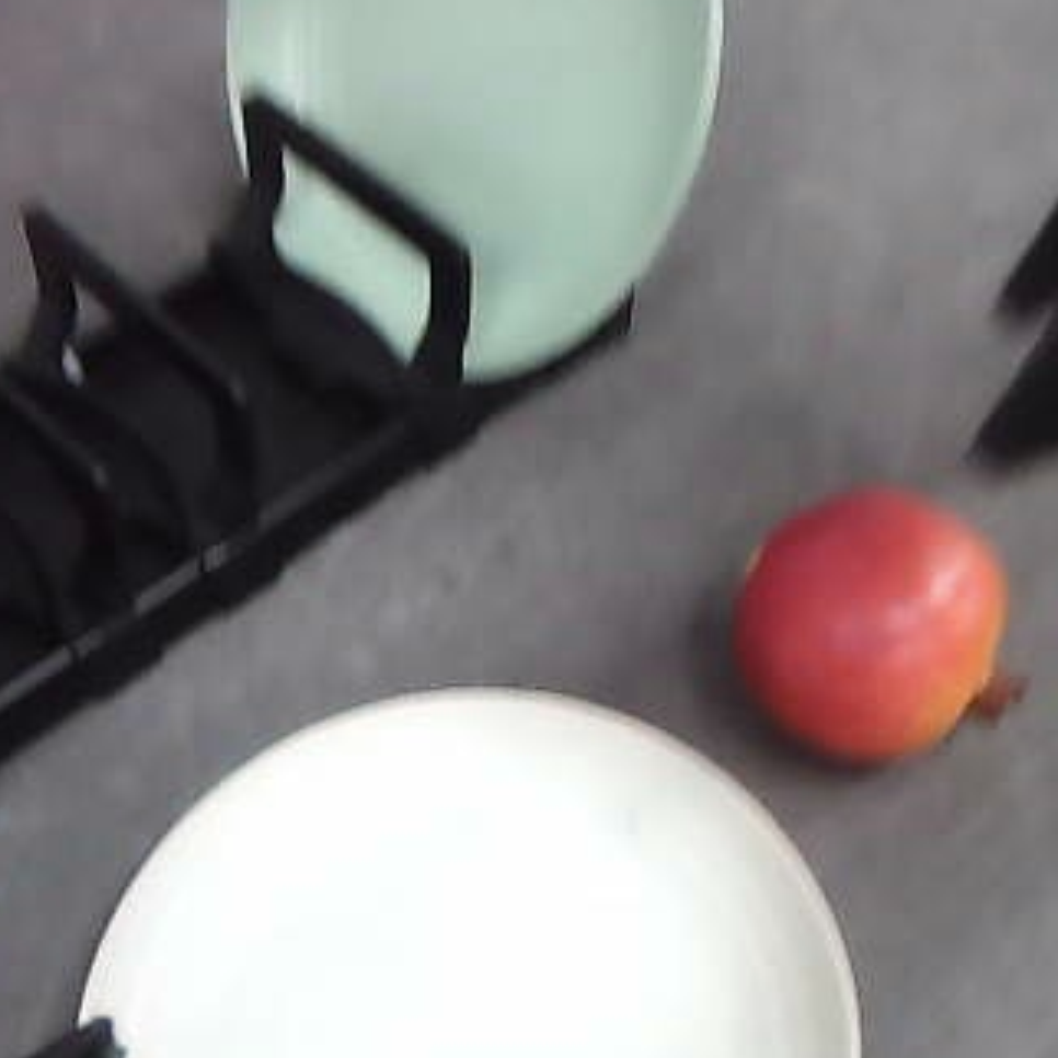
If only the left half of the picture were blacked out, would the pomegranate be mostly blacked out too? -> no
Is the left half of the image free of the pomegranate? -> yes
